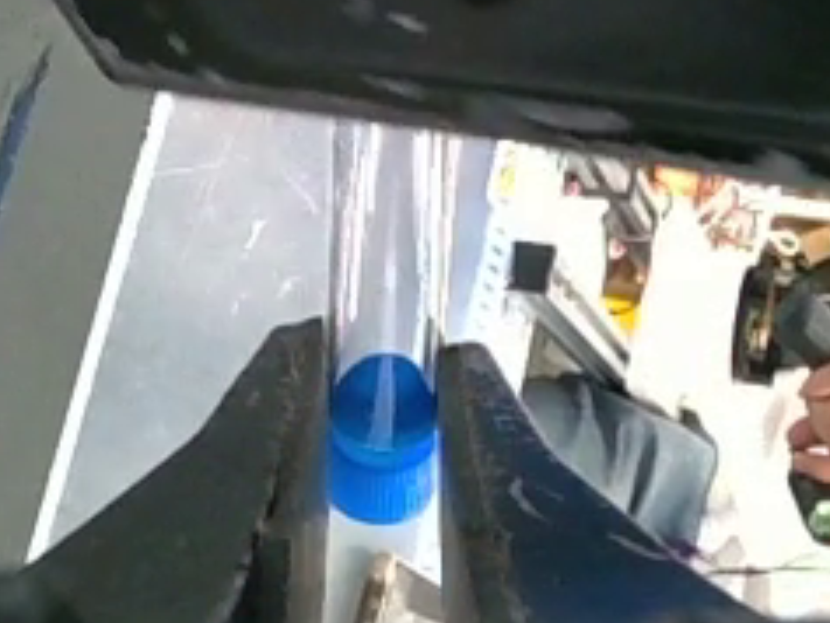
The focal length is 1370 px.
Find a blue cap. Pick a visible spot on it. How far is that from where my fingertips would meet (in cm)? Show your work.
Where the fingertips would meet: pixel (390, 358), depth ≈ 14.9 cm
Blue cap: pixel (383, 432), depth ≈ 14.0 cm
Forward = object depth - fingertip depth = 14.0 - 14.9 = -0.9 cm
Right of the fingertips ≈ -0.1 cm
Down from the fingertips ≈ 0.6 cm
Distance = sqrt(forward^2 + right^2 + down^2) = sqrt((-0.9)^2 + (-0.1)^2 + 0.6^2) = 1.1 cm
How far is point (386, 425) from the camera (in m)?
0.14
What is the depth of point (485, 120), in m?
0.10
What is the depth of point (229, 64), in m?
0.11
